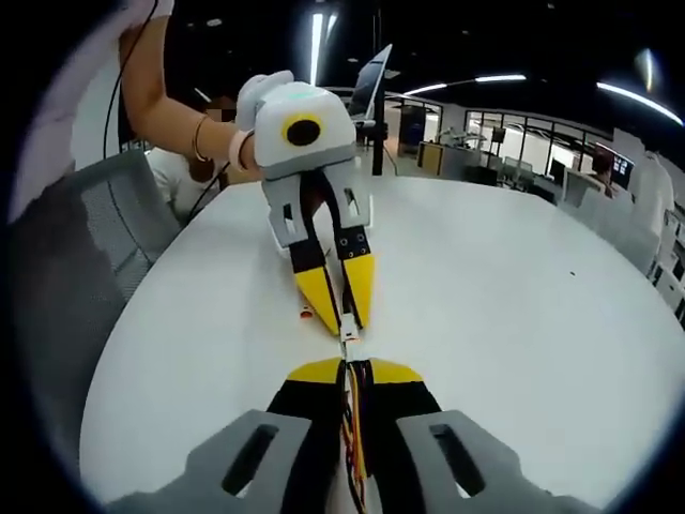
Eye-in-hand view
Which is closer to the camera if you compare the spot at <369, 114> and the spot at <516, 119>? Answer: spot at <369, 114>
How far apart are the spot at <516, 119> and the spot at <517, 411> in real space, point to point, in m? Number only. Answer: 6.68
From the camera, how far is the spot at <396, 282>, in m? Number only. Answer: 0.21
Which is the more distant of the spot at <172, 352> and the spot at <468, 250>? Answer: spot at <468, 250>
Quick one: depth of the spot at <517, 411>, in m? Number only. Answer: 0.09
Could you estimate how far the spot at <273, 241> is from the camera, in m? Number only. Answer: 0.27
